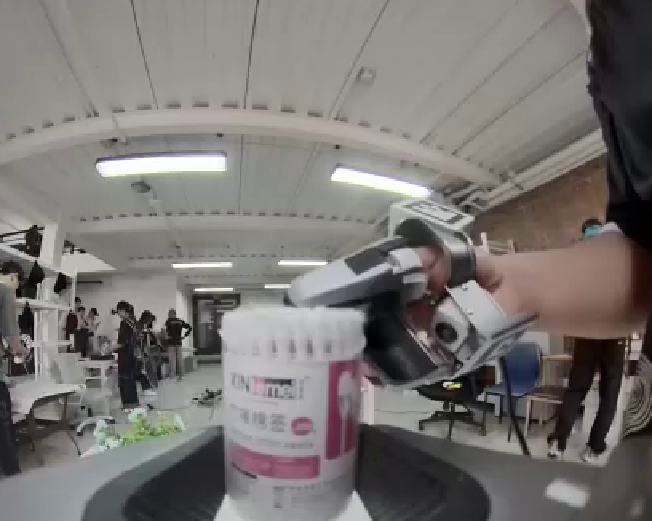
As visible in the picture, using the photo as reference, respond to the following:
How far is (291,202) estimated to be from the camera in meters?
3.542

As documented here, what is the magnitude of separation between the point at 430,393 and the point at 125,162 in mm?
3451

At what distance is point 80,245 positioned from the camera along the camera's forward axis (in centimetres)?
285.3

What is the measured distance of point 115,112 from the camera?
4.783 ft

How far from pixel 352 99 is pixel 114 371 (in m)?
5.648

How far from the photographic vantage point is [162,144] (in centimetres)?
197.2

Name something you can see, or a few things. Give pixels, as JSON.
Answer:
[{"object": "pink label", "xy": [293, 419]}]

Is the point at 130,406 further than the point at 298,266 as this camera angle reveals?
No

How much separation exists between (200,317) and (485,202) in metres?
5.769

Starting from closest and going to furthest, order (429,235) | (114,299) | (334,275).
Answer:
(334,275) → (429,235) → (114,299)

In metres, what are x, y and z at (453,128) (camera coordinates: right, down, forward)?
(1.305, -1.364, 2.306)

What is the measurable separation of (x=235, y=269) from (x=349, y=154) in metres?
3.568

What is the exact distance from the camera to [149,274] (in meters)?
4.584

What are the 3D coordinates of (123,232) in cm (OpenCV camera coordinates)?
(-339.5, -64.4, 327.9)

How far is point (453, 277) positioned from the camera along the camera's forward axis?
0.565 ft

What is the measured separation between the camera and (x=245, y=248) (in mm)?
4919

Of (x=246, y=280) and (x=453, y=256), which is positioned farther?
(x=246, y=280)

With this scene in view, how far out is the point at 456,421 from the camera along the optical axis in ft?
6.923
